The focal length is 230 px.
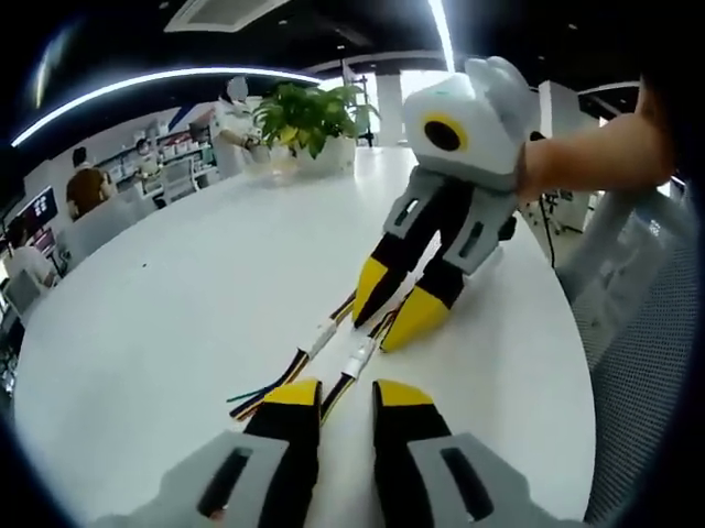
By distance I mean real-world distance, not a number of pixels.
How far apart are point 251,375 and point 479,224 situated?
0.602 feet

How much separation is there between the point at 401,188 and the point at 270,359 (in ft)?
1.525

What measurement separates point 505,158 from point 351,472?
187 mm

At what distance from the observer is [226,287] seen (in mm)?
228

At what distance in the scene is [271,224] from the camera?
1.192ft

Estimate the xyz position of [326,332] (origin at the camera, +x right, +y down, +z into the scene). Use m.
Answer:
(-0.017, 0.042, 0.165)

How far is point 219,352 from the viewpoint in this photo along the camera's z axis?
15.6 cm

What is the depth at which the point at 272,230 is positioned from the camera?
13.52 inches

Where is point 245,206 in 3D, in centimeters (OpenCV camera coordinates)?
(-24.3, -15.9, 48.8)

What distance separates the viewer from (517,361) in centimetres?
12.9

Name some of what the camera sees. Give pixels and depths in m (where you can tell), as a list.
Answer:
- potted plant (308,121): 0.539 m
- grey mesh chair (650,363)
- white table (165,297): 0.218 m

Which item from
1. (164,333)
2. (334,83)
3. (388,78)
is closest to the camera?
(164,333)

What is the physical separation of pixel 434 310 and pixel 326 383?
3.19 inches

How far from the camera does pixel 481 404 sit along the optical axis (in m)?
0.110

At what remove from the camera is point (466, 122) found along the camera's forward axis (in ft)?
0.300

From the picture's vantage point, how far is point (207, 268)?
265mm

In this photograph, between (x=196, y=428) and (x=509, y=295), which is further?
(x=509, y=295)

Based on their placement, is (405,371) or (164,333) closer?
(405,371)
